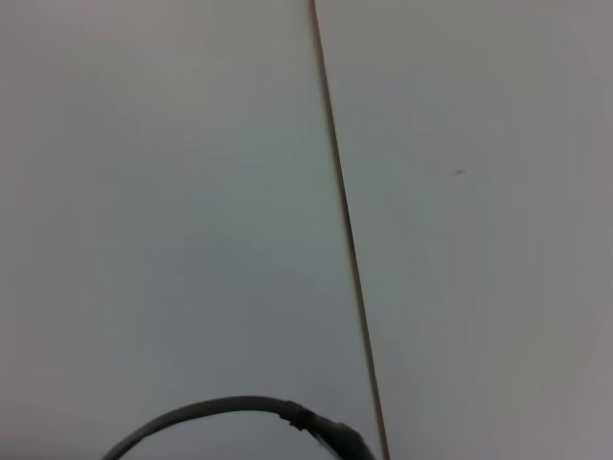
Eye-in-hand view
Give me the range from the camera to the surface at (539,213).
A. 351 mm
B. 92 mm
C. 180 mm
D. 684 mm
A

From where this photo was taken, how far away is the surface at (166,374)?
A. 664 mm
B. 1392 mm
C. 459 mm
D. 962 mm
C

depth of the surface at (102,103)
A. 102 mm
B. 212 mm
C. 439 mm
C

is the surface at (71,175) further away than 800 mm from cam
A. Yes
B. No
B

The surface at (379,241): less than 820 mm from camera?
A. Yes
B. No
A

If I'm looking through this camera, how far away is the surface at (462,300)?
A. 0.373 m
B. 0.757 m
A

